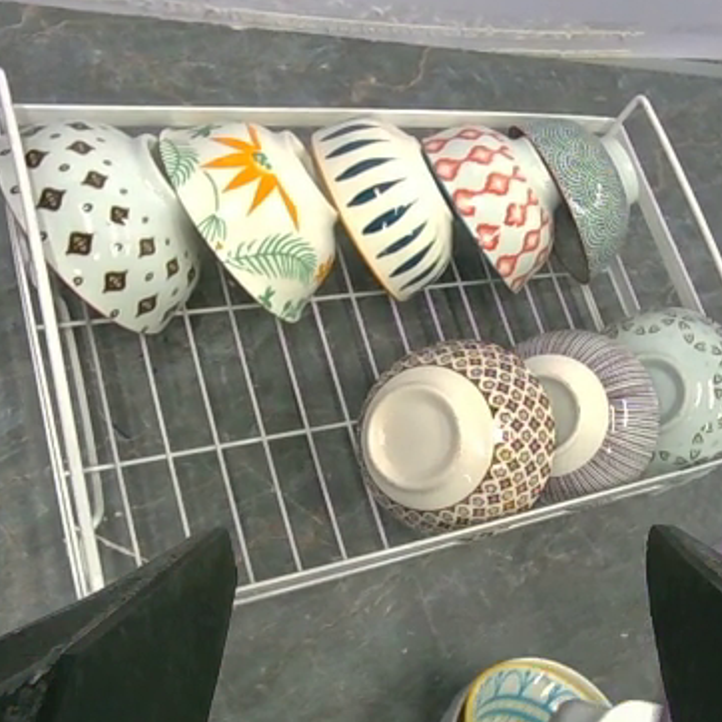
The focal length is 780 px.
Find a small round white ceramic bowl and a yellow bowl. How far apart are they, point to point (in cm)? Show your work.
Small round white ceramic bowl: at (385, 194), depth ≈ 42.4 cm
Yellow bowl: at (513, 699), depth ≈ 42.7 cm
Difference in the image plane ≈ 28.5 cm
Depth difference = 42.7 − 42.4 = 0.3 cm
Total distance = √(difference in the image plane² + depth difference²) = √(28.5² + 0.3²) = 28.5 cm
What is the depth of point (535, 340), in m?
0.465
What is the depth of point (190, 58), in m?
0.565
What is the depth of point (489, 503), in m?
0.403
